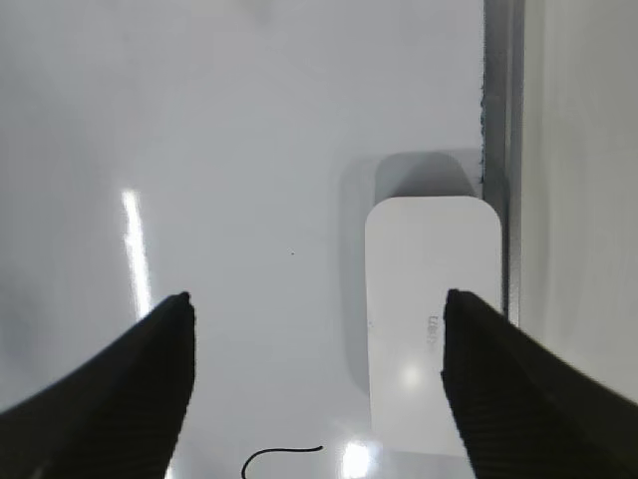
lens-to-hooked black stroke at pixel x=281, y=450 distance: 30.0 cm.
depth at the eraser at pixel x=431, y=319: 23.9 cm.
the point at x=68, y=55 depth from viewpoint: 27.6 cm.
est. distance the eraser at pixel x=431, y=319 to the point at x=566, y=326: 7.8 cm.
estimated depth of the point at x=101, y=168: 28.6 cm.
farther from viewpoint the point at x=26, y=390 vs the point at x=566, y=326: The point at x=26, y=390.
